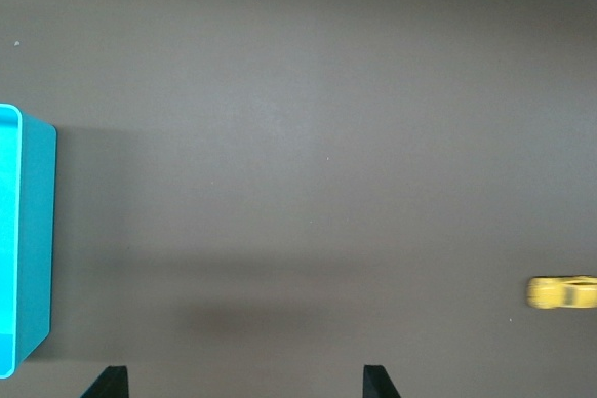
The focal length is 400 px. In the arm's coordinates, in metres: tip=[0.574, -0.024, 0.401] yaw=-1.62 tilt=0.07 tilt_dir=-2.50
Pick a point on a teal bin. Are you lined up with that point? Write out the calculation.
Teal bin: at (35, 238)
Going straight down, the gripper lands at: (253, 226)
Offset right in the picture ≈ -0.273 m
Offset up in the picture ≈ 0.003 m
Picture right, in the arm's axes = (cos(yaw), sin(yaw)) = (cos(-1.62), sin(-1.62)) = (-0.049, -0.999)
Picture up, in the arm's axes = (-sin(yaw), cos(yaw)) = (0.999, -0.049)
Move = offset right · picture right + offset up · picture up = -0.273 · (-0.049, -0.999) + 0.003 · (0.999, -0.049) = (0.016, 0.273) m
New position = tip + move = (0.574, -0.024) + (0.016, 0.273) = (0.590, 0.249) m
Distance to move = √(0.016² + 0.273²) = 0.273 m
Lined up (within 0.02 m)? 0.273 ≥ 0.02, so no
